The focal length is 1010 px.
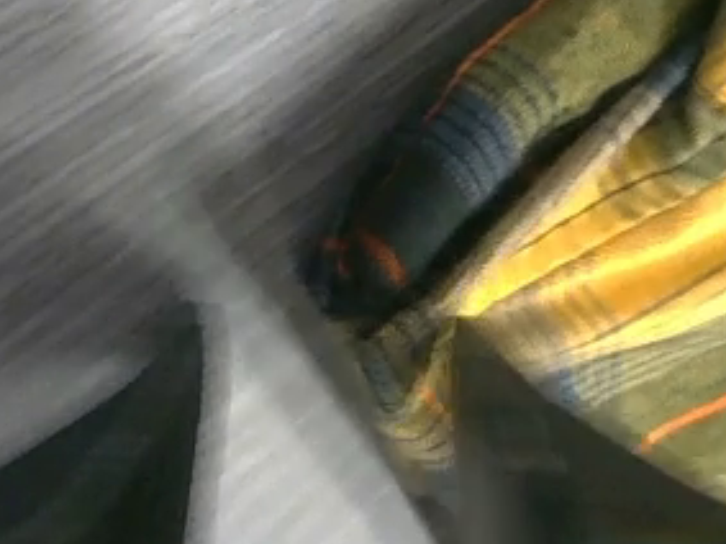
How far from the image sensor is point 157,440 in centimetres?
9.6

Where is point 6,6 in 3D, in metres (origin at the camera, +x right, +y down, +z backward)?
(-0.040, -0.030, -0.110)

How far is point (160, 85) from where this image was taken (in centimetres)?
12.7

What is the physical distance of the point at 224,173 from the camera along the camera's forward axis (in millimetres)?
140

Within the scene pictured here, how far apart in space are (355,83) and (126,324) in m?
0.048

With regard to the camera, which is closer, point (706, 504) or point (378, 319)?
point (706, 504)

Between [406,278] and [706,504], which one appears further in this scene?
[406,278]

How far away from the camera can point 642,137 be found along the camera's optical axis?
14.4 centimetres

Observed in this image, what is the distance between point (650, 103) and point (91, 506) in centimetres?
9.8

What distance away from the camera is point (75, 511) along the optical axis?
0.250 ft

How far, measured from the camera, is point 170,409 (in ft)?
0.339

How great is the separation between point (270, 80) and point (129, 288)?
0.035 m

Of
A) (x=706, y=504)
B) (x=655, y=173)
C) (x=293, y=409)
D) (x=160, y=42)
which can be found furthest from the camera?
(x=293, y=409)

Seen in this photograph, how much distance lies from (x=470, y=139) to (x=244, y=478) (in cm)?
7.5

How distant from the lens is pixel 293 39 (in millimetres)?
137

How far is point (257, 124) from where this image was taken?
140 millimetres

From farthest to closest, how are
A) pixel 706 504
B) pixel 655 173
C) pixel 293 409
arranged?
1. pixel 293 409
2. pixel 655 173
3. pixel 706 504

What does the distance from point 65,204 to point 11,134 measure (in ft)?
0.042

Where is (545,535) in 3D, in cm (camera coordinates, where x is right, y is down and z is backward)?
(1.3, 1.9, -7.3)

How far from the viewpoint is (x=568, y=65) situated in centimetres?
13.8

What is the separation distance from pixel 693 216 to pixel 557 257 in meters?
0.024

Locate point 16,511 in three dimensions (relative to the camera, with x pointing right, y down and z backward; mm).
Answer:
(-26, 18, -77)
